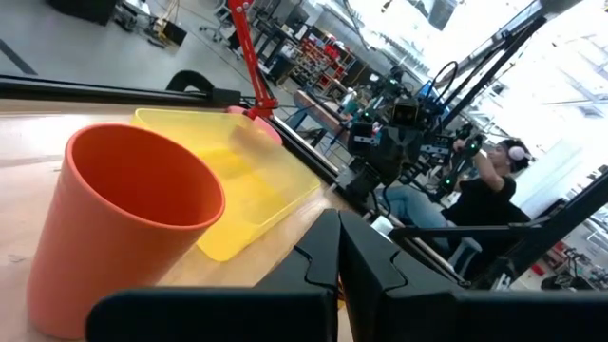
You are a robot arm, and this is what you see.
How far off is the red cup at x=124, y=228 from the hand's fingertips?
9.6 cm.
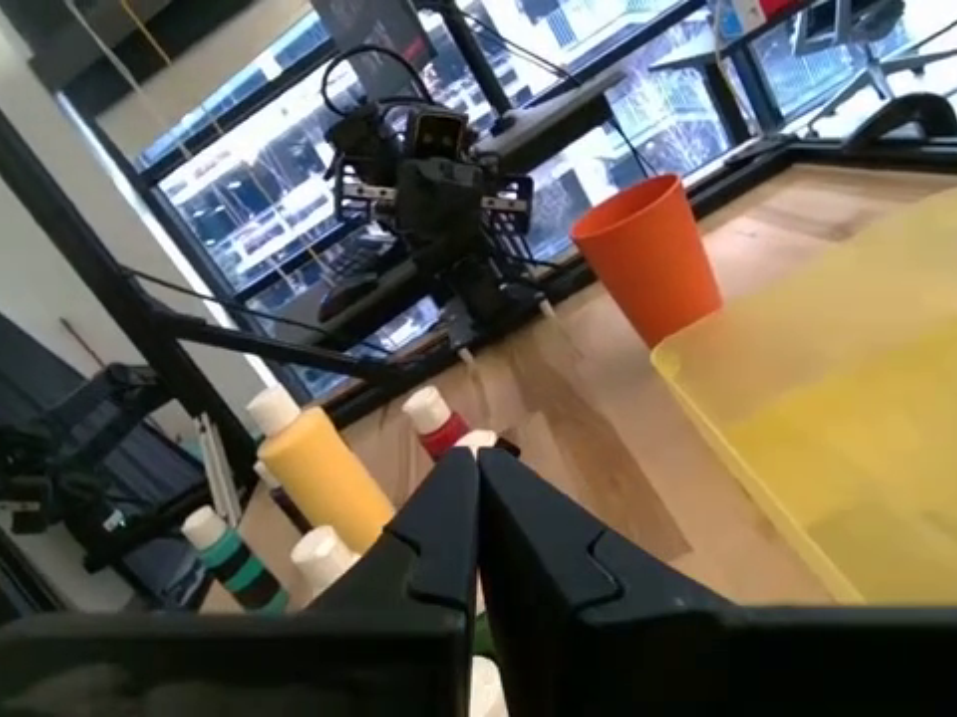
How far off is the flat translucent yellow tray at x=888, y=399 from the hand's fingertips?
32.7 cm.
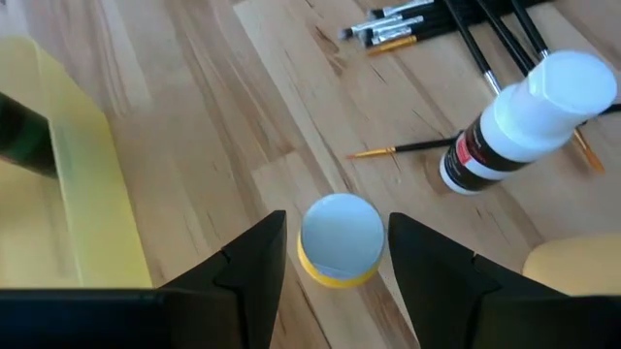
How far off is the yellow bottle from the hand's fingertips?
1.0 cm.
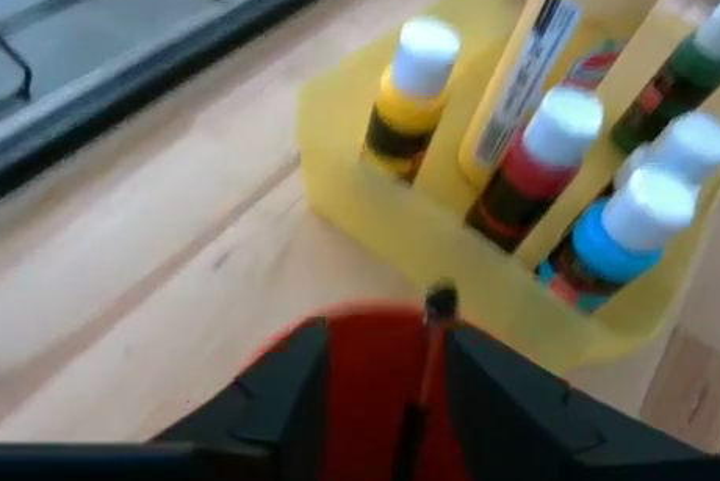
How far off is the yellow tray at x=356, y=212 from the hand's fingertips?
15.4 cm.
